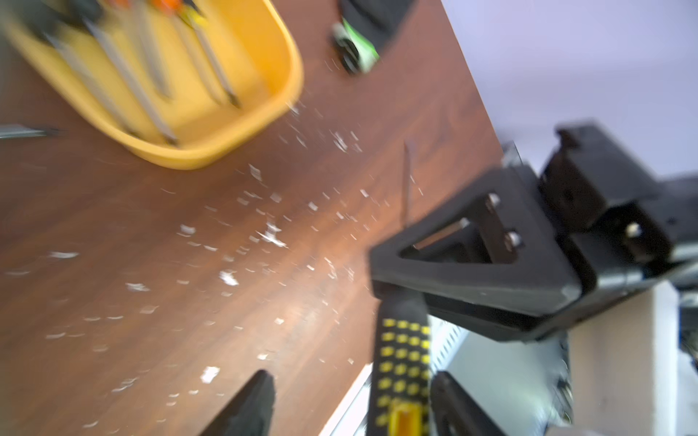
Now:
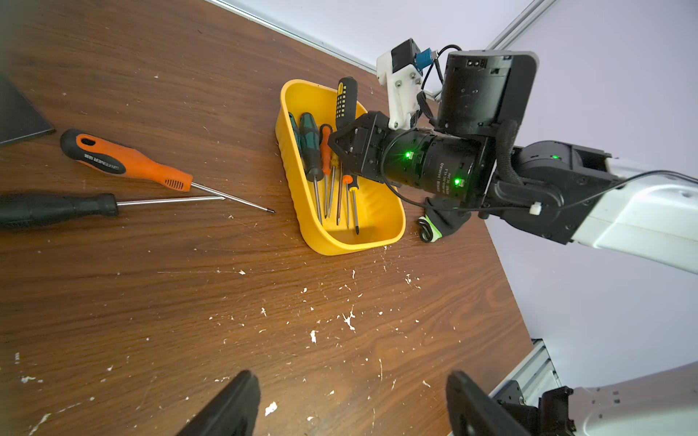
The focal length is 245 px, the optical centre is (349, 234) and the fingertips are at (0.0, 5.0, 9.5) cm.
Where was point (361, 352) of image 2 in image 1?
[301, 265]
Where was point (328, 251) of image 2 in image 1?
[192, 164]
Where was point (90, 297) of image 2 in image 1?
out of view
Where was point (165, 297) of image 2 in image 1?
out of view
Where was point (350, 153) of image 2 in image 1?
out of view
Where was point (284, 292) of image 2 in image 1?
[158, 248]
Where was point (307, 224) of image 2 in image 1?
[119, 143]
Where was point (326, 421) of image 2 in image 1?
[284, 348]
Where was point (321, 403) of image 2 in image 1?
[271, 338]
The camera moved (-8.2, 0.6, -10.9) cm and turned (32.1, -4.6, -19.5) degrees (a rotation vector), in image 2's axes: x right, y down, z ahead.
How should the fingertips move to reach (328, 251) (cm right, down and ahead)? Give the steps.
Same point in image 1: (192, 164)
Lens distortion: small
With the camera's turn undone = (192, 164) rotated by (-32.1, 4.6, 19.5) degrees = (232, 260)
Disparity in x = 232 − 328 = -96 px
Pixels from centre = 232 − 349 = -117 px
Depth = (focal length × move right − pixels from centre × move ahead) / disparity = (245 × (-8.2) − (-117) × (-10.9)) / (-96) = (-2009 − 1275.3) / (-96) = -3284.3 / (-96) = 34.2 cm
Right of the camera ≈ -2.9 cm
Down from the camera ≈ 2.2 cm
Offset = (right, down, depth) − fingertips = (-2.9, 2.2, 34.2) − (0.0, 5.0, 9.5) = (-2.9, -2.8, 24.7) cm
Between the fingers? no
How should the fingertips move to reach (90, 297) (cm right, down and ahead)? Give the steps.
Same point in image 1: out of view, so can't triangulate
Depth ≈ 21.3 cm
Right of the camera ≈ -22.6 cm
Down from the camera ≈ 5.0 cm
Offset = (right, down, depth) − fingertips = (-22.6, 5.0, 21.3) − (0.0, 5.0, 9.5) = (-22.6, 0.0, 11.8) cm
Between the fingers? no
